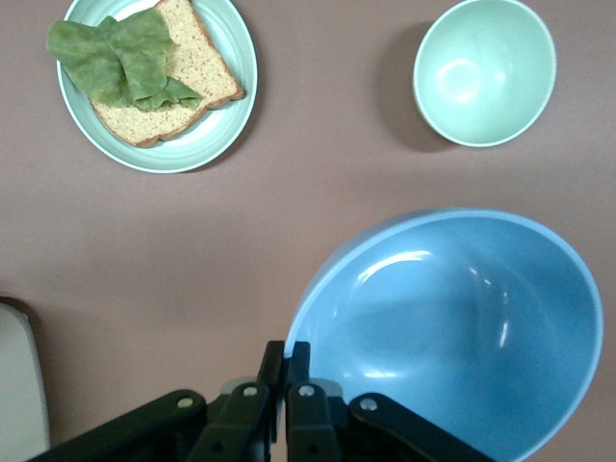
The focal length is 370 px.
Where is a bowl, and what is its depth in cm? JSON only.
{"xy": [484, 74], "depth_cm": 39.3}
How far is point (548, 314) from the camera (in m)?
0.171
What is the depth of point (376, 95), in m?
0.407
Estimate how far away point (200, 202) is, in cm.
42.6
